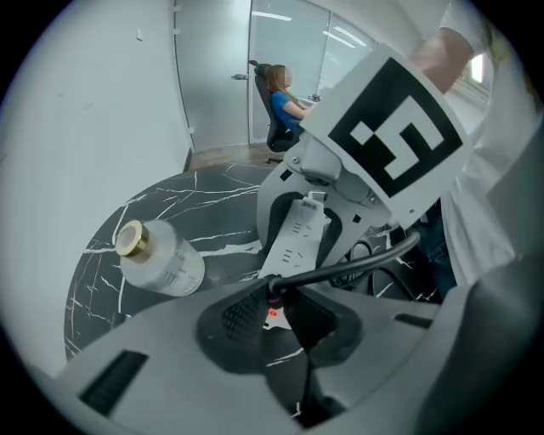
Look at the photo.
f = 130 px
[INFO] camera range gap point <229, 193> over point <334, 301>: 6.5 in
[INFO] true distance point <354, 296> to point <161, 183>: 14.6 in
[INFO] depth of point <161, 183>: 9.3 in
[INFO] depth difference (point <283, 202> farther than point <354, 296>): 2.7 in
[INFO] range point <372, 211> to point <283, 202>: 3.4 in
[INFO] measured depth of point <194, 268>: 4.6 in
[INFO] distance from point <334, 301> to point <229, 193>: 8.9 in
[INFO] depth of point <372, 211>: 3.5 in
